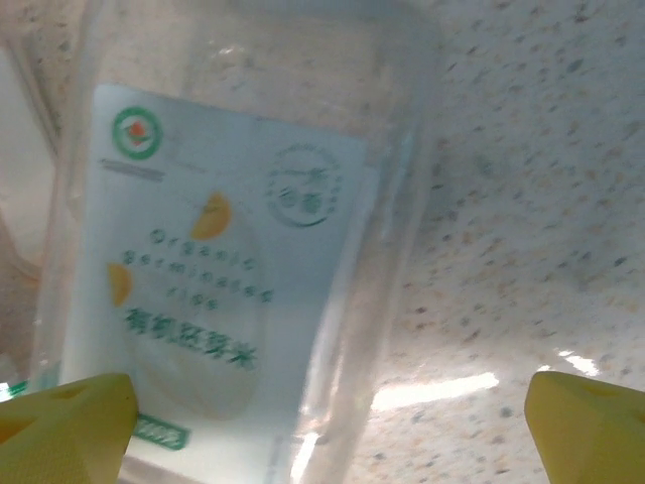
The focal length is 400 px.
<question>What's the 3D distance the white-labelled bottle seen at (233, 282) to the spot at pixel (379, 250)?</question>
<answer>Estimated: 5.5 centimeters.</answer>
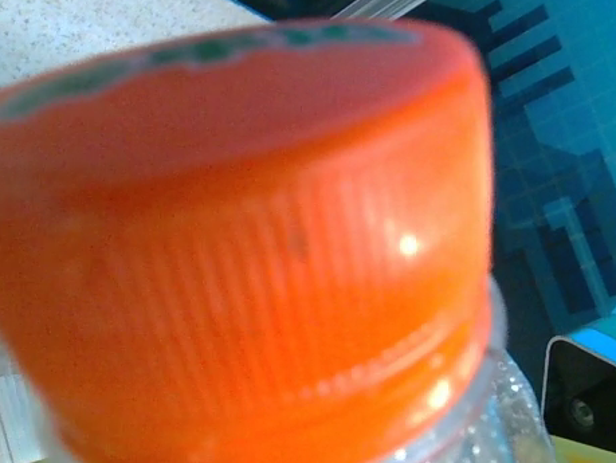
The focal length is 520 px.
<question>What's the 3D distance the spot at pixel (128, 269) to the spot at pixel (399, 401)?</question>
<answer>Estimated: 3.5 centimeters.</answer>
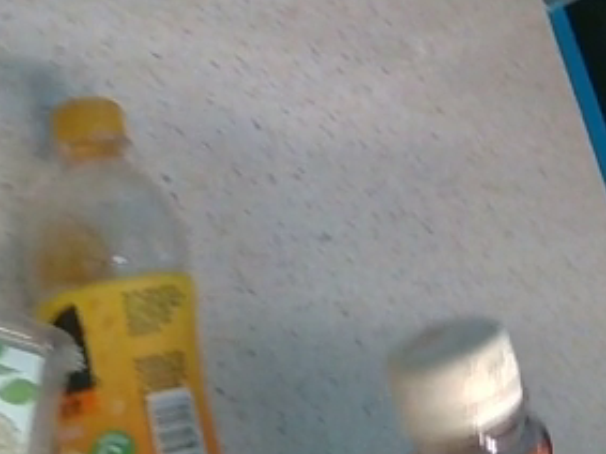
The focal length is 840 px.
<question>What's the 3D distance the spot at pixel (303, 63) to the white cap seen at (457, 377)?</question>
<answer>Estimated: 35.3 centimeters.</answer>
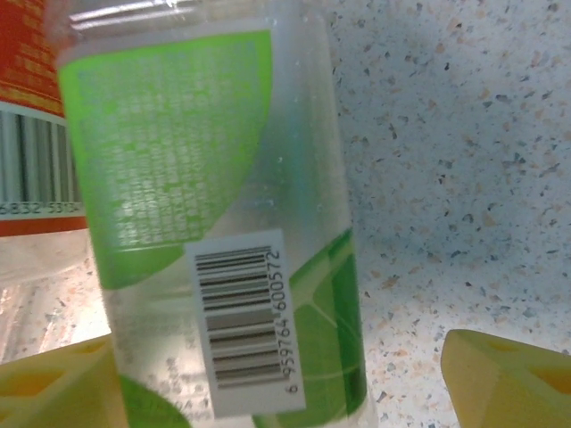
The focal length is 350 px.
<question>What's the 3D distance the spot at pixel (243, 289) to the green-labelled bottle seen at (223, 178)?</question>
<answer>Estimated: 1.9 centimeters.</answer>
